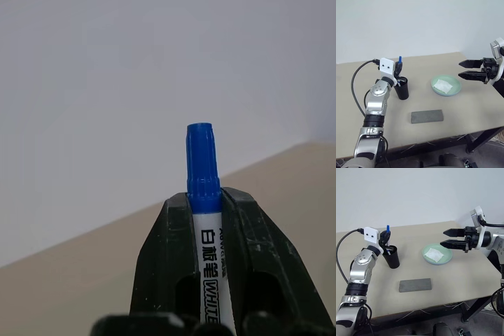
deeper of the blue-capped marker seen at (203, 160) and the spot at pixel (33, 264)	The spot at pixel (33, 264)
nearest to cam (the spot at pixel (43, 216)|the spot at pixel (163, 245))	The spot at pixel (163, 245)
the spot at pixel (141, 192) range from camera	22.9 inches
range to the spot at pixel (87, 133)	20.3 inches
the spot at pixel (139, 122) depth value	21.5 inches
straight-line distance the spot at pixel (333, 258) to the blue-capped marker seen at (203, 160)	13.1 inches
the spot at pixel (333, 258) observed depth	13.4 inches
